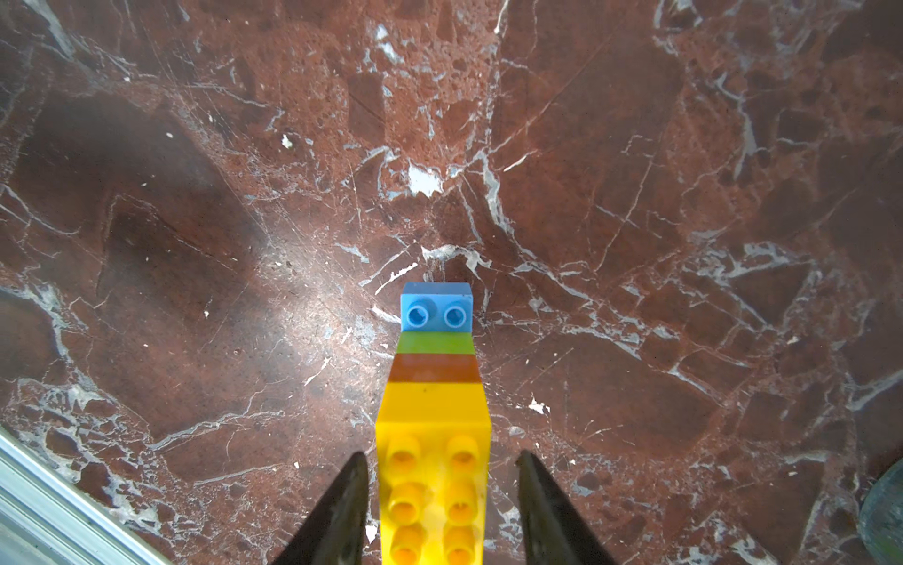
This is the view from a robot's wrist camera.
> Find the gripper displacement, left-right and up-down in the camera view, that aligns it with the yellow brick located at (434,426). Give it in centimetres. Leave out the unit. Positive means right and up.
-0.2, 1.6
